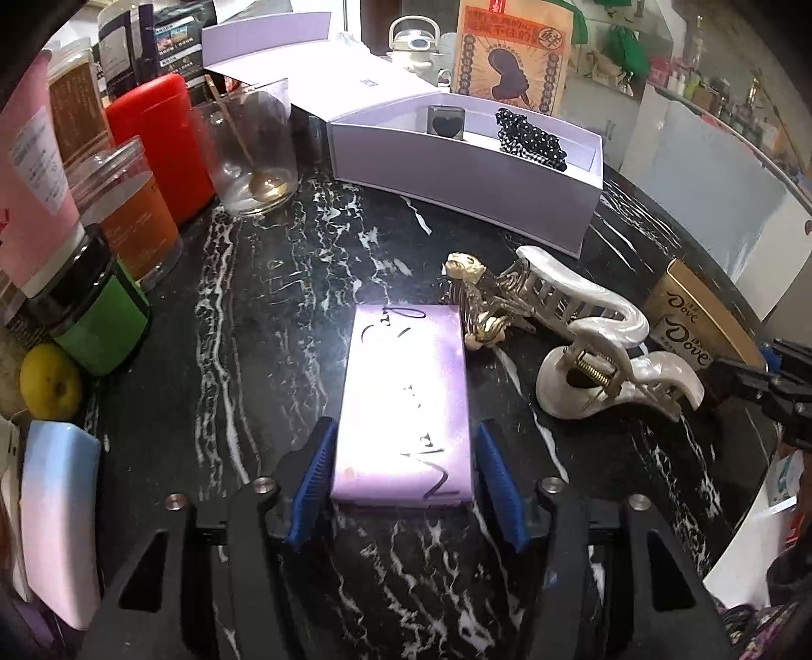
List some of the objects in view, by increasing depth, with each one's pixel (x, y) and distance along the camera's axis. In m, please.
- white hair claw clip: [591, 374]; 0.114 m
- clear plastic cup: [243, 137]; 0.165 m
- lavender gift box: [374, 110]; 0.244 m
- black beaded scrunchie: [517, 136]; 0.274 m

